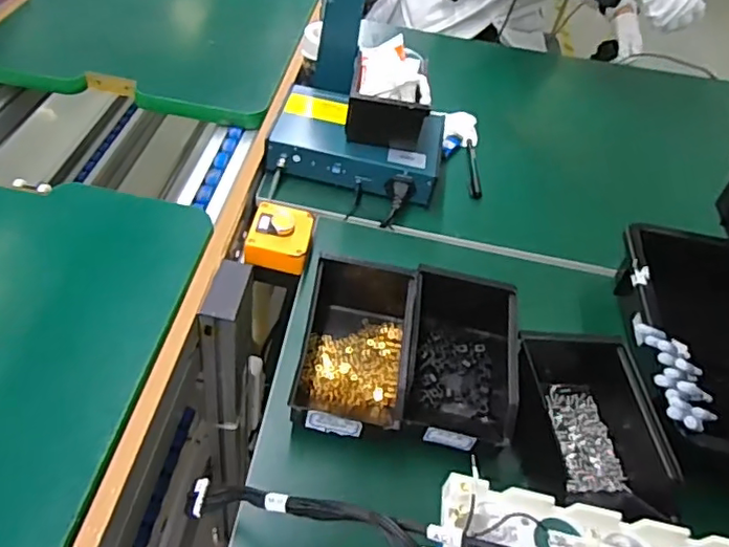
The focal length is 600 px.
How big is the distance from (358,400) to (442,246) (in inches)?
10.42

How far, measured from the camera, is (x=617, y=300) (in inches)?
29.73

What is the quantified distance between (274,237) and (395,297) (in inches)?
6.10

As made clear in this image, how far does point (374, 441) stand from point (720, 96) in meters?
0.978

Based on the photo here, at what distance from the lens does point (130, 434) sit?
502mm

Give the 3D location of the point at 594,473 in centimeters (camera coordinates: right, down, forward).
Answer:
(21.1, 18.6, 59.9)

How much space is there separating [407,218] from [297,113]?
21.3cm

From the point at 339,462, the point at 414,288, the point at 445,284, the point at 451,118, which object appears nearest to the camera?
the point at 339,462

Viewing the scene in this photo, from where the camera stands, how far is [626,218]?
0.857 metres

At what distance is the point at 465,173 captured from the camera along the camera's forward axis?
0.892m

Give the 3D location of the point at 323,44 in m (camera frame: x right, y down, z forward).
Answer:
(-0.065, -0.347, 0.896)

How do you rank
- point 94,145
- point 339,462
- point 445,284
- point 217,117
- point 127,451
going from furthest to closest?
point 94,145 > point 217,117 > point 445,284 > point 339,462 > point 127,451

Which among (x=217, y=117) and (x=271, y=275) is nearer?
(x=271, y=275)

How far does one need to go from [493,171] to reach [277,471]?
22.42 inches

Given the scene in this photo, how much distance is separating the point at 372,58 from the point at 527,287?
14.86 inches

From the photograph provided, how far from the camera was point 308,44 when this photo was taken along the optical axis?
3.032ft

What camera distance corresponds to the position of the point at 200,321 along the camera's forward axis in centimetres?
60.9

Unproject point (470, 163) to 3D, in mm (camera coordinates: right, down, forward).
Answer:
(154, -164, 914)

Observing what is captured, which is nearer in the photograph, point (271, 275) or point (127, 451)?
point (127, 451)

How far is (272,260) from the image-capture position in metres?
0.693

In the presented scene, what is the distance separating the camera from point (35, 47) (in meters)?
0.980

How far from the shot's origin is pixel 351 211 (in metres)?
0.799

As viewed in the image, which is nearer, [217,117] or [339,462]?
[339,462]
